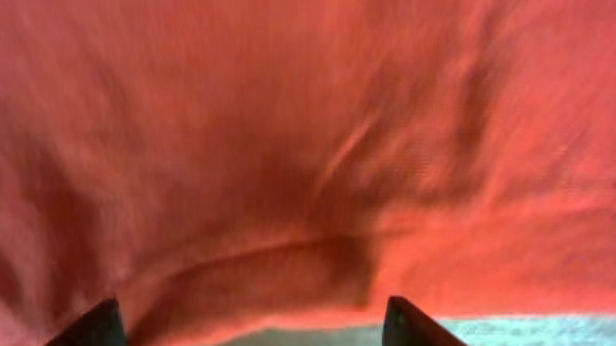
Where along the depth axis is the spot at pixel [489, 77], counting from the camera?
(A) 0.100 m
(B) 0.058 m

A

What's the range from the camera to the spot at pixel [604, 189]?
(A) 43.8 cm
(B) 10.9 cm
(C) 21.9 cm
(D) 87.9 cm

B

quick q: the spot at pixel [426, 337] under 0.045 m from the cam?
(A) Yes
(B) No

B

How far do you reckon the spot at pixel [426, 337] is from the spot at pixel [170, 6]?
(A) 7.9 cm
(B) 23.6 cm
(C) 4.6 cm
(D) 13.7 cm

A

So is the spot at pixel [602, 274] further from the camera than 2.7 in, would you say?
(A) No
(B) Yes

B

